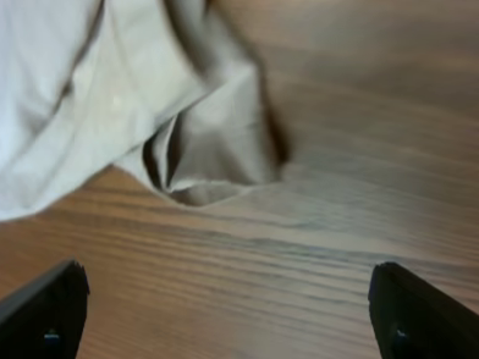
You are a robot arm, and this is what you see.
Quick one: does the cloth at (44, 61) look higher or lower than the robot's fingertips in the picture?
The cloth at (44, 61) is higher in the picture.

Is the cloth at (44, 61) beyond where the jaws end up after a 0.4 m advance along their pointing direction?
No

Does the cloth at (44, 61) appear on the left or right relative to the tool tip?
Left, judging by the image.

